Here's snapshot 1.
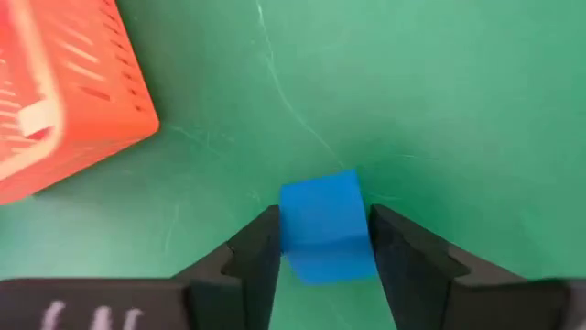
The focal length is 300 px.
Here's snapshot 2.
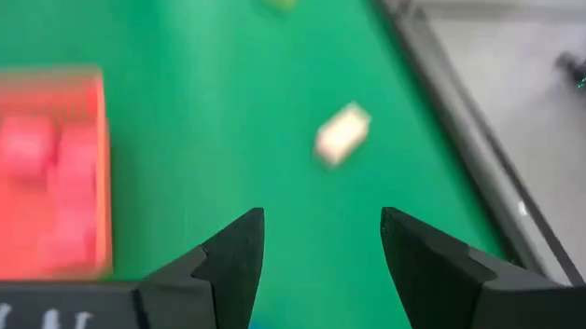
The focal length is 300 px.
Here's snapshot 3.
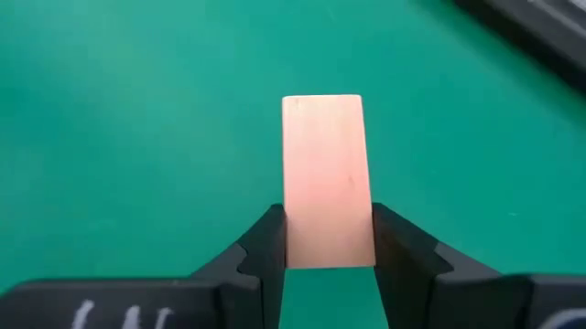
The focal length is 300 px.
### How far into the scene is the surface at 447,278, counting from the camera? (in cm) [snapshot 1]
5.8 centimeters from the camera.

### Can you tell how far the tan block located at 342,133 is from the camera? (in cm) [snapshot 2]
Close to 31.5 centimeters.

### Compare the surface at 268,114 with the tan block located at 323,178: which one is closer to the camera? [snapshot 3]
The tan block located at 323,178, it seems.

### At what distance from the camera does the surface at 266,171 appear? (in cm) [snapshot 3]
Its depth is about 17.5 centimeters.

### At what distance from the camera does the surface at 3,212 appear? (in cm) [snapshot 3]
It's about 17.7 centimeters away.

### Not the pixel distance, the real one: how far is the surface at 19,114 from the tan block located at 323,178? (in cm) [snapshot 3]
roughly 21.5 centimeters

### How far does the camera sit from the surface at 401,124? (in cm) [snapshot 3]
Roughly 17.7 centimeters.

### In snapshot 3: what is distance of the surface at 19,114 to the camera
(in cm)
Estimated at 19.2 centimeters.

